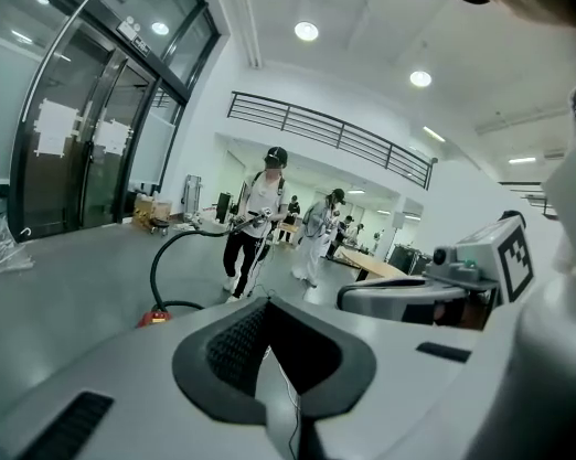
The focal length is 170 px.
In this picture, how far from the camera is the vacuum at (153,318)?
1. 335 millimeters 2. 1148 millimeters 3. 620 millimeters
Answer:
3
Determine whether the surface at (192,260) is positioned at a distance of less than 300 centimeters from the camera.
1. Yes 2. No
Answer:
1
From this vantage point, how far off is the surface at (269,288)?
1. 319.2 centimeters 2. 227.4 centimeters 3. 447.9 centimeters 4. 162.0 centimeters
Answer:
2
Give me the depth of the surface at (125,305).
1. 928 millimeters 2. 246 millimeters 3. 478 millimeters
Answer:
1
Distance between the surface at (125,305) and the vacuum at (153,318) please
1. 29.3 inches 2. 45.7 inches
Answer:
1
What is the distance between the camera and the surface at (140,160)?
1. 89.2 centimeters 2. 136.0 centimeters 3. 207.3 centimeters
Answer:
3
